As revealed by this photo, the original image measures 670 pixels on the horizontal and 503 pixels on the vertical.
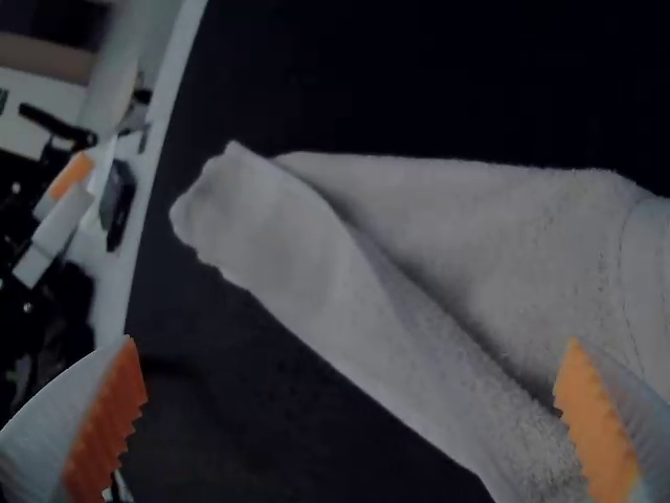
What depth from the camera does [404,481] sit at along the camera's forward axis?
246 millimetres

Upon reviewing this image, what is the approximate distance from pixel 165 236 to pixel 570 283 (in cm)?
45.8

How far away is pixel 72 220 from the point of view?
11.05 inches

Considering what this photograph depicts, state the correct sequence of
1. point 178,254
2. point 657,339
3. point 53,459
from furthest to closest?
point 178,254 → point 657,339 → point 53,459

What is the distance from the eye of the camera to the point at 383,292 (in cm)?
25.2

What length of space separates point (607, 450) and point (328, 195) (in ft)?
0.76

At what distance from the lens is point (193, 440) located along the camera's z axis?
43.8 cm

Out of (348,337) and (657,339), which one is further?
(348,337)

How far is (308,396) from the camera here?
12.52 inches

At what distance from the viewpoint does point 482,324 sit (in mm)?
217

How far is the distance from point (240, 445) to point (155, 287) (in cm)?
25.2

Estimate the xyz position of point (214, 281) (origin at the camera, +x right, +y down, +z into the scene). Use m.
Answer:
(-0.101, 0.015, 0.446)

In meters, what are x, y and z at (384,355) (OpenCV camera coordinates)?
(0.019, 0.042, 0.256)

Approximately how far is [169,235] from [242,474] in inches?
10.99

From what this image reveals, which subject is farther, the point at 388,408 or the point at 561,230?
the point at 388,408

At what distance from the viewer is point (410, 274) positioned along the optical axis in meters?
0.25

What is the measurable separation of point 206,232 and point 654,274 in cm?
29.1

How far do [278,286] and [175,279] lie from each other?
0.738 feet

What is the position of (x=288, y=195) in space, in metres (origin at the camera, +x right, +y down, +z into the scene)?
(-0.031, -0.039, 0.336)

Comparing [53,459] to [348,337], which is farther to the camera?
[348,337]

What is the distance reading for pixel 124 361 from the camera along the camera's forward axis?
121 millimetres

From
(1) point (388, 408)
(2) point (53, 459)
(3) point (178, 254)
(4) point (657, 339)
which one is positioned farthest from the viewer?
(3) point (178, 254)

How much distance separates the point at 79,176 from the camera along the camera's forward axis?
0.36 m
